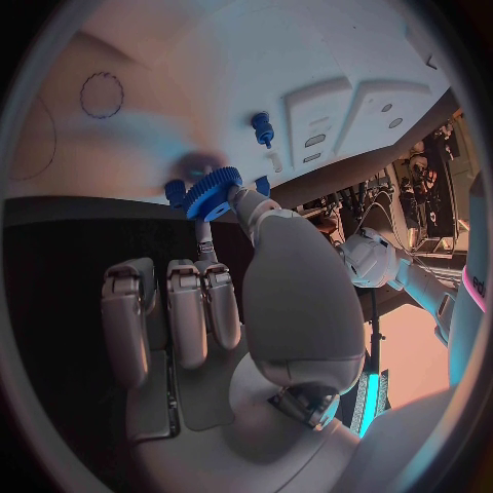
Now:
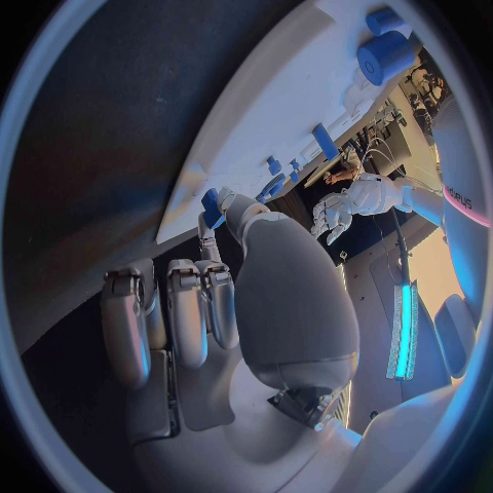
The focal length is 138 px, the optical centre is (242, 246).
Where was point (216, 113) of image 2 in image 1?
out of view
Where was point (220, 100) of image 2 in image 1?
out of view
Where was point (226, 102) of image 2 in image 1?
out of view
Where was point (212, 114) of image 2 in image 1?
out of view
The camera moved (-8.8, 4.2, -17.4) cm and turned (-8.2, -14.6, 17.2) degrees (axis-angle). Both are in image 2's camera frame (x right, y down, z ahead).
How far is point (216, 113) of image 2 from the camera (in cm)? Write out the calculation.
In image 1: out of view, so can't triangulate
Estimated depth ≈ 6.6 cm
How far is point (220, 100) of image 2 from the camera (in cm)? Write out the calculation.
In image 1: out of view, so can't triangulate
Estimated depth ≈ 6.2 cm
